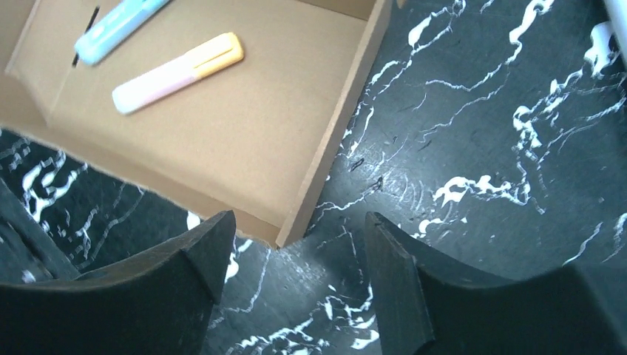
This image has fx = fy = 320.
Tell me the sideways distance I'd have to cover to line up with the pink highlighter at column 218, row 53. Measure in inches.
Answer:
left by 2.6
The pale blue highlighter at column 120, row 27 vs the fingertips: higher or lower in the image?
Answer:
higher
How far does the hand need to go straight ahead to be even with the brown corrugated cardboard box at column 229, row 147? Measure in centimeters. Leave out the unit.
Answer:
10.8
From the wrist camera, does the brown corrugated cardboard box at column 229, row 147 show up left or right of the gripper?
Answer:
left
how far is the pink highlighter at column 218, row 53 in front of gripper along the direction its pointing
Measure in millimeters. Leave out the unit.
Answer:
161
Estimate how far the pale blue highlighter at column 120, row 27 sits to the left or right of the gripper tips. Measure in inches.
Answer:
left by 6.2
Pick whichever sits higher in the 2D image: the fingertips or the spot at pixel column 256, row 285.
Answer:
the fingertips
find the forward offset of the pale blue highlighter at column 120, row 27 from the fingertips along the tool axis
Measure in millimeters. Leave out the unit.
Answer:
198
